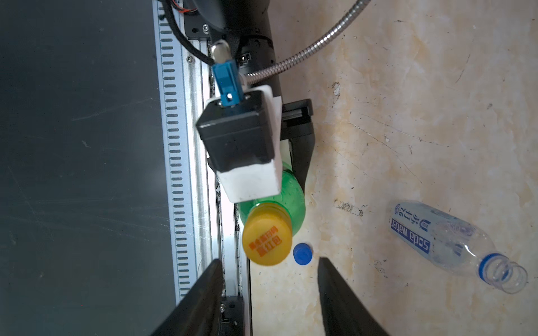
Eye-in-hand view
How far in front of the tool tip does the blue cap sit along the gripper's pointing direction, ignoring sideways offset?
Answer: Approximately 17 centimeters.
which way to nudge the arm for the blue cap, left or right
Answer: Right.
